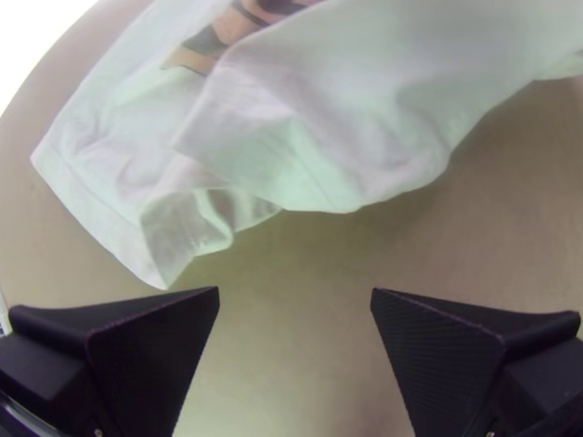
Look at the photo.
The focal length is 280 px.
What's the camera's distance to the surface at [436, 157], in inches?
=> It's about 6.0 inches away.
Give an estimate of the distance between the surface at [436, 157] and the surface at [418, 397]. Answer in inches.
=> About 5.4 inches.
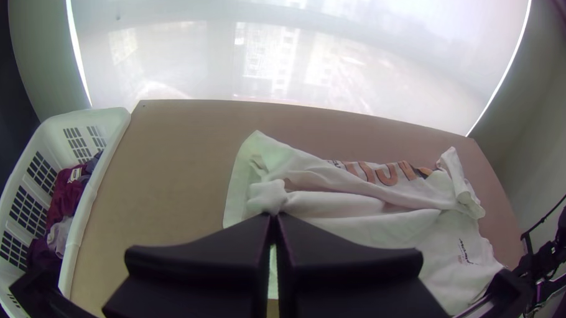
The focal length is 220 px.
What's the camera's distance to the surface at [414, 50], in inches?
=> It's about 23.1 inches away.
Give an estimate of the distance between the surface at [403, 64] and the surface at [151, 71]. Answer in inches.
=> About 34.8 inches.
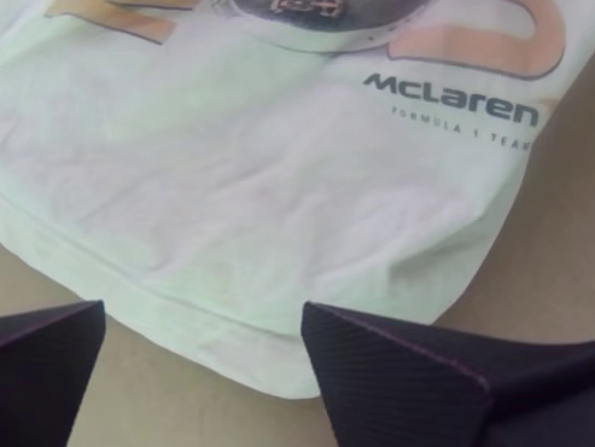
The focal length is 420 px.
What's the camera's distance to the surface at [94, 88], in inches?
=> It's about 9.0 inches away.
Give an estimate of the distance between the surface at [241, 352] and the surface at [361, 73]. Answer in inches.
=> About 6.0 inches.
